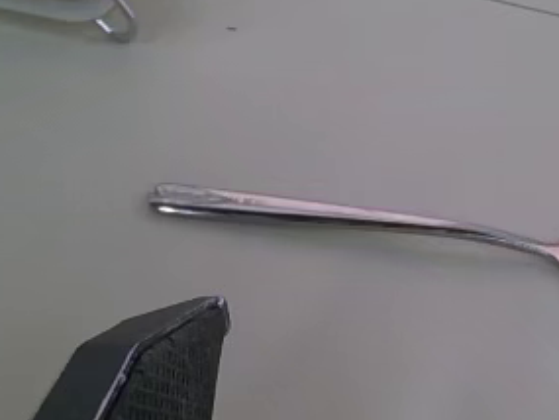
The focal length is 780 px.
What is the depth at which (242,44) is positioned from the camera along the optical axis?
0.270 m

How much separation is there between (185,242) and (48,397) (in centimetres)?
12.5

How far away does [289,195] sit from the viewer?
0.694ft

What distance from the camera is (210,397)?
0.320 ft

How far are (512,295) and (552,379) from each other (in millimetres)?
26

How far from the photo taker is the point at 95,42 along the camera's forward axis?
10.34 inches

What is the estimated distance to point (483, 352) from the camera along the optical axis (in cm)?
17.7

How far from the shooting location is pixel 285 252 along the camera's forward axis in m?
0.196

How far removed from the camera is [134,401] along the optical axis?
0.073 meters

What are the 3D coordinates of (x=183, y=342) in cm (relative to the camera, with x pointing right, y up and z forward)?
(-1.0, -1.5, 8.6)

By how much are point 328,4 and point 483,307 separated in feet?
0.496

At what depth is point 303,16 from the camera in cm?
28.7

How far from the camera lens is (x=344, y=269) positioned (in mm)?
193

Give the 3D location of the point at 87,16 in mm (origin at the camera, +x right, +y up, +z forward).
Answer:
(-61, 62, 263)

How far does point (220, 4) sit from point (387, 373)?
0.545ft

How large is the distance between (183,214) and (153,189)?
0.013 m

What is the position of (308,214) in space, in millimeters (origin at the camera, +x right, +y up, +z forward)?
(8, -1, 203)
